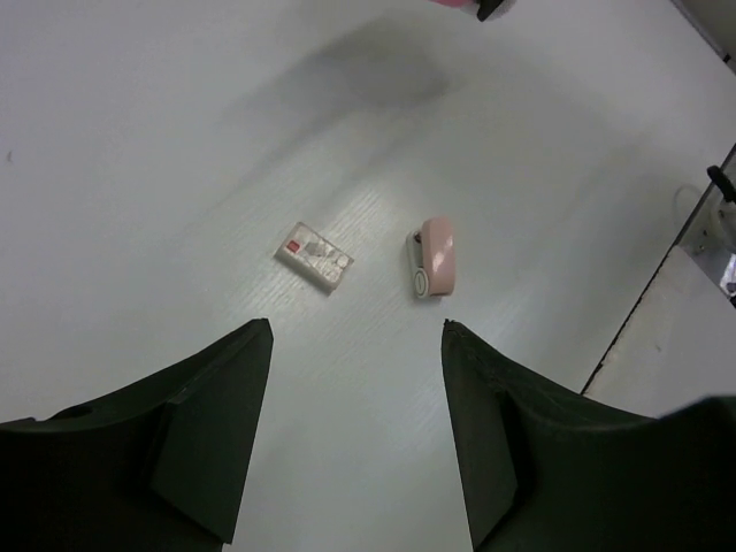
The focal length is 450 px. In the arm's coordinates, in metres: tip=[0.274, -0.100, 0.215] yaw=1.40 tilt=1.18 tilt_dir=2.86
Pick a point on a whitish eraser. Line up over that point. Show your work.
Whitish eraser: at (305, 252)
Going straight down, the gripper lands at: (291, 378)
Error right in the picture ≈ 0.006 m
Error up in the picture ≈ 0.095 m
Picture right, in the arm's axes = (cos(yaw), sin(yaw)) = (cos(1.40), sin(1.40)) = (0.170, 0.985)
Picture up, in the arm's axes = (-sin(yaw), cos(yaw)) = (-0.985, 0.170)
Move = error right · picture right + error up · picture up = 0.006 · (0.170, 0.985) + 0.095 · (-0.985, 0.170) = (-0.093, 0.022) m
New position = tip + move = (0.274, -0.100) + (-0.093, 0.022) = (0.181, -0.078) m
Length of the move = √((-0.093)² + 0.022²) = 0.096 m
Lined up before moving (within 0.02 m)? 0.096 ≥ 0.02, so no
